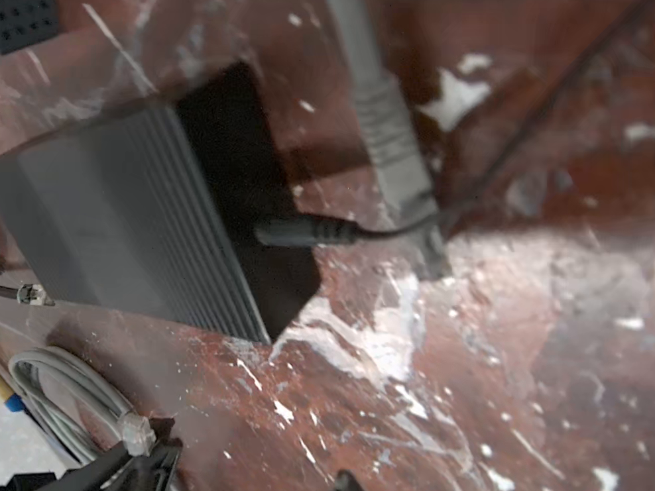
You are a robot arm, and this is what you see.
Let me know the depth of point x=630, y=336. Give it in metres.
Approx. 0.107 m
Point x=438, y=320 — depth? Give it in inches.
Approx. 5.0 in
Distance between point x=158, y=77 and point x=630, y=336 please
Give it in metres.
Approx. 0.130 m
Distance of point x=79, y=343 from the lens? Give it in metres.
Approx. 0.292 m
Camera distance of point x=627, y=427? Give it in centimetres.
Approx. 11.9 cm
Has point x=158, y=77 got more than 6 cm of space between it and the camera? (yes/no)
Yes
